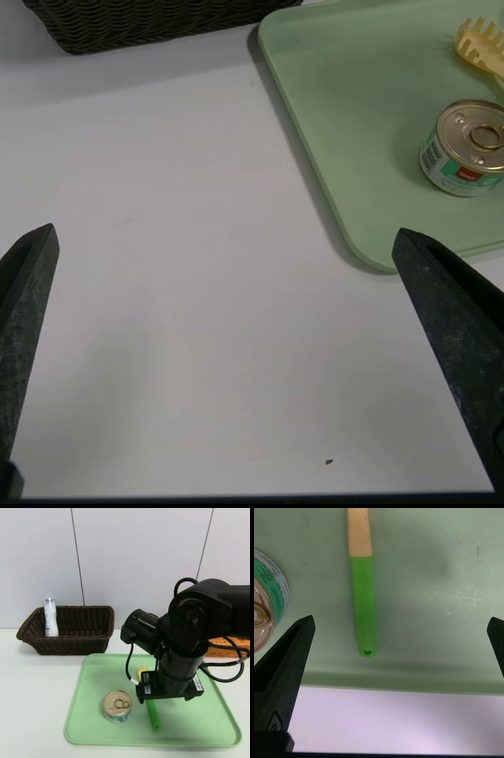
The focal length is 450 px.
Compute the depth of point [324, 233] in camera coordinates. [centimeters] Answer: 34 centimeters.
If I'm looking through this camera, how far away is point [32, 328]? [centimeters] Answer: 10 centimeters.
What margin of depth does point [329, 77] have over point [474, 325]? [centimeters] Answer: 31 centimeters.
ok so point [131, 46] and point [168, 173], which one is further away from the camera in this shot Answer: Point [131, 46].
